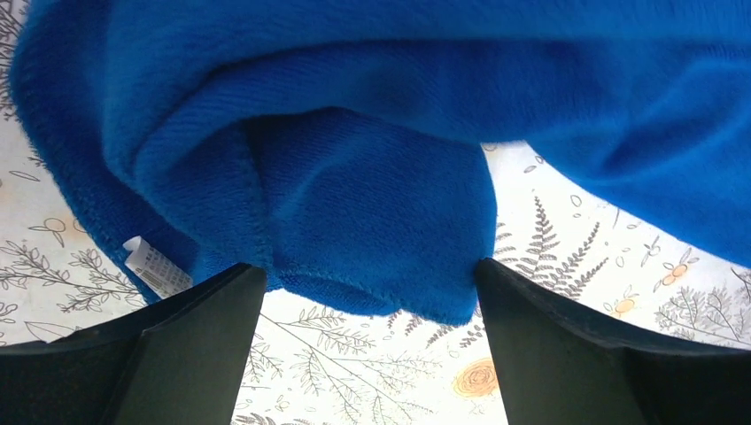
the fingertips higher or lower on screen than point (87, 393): higher
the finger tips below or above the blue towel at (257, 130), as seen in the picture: below
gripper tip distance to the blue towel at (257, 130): 6.5 cm
